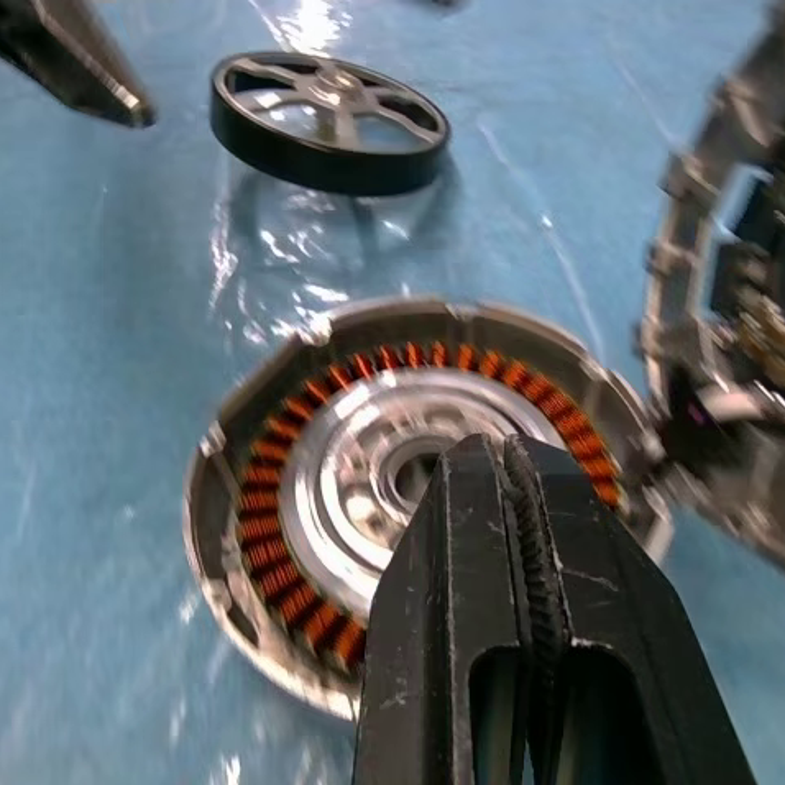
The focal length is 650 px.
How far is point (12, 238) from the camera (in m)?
0.222
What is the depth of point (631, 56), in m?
0.298
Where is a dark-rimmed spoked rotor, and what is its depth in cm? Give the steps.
Pixel: (329, 119)
Edges: (211, 101), (443, 147)
Span in the image = √((443 - 211)² + (147 - 101)²) = 237 px
Physical span ≈ 7.8 cm
Depth = focal length × physical span / span in the image = 650 × 7.8 / 237 = 21.4 cm
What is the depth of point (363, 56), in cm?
30.2
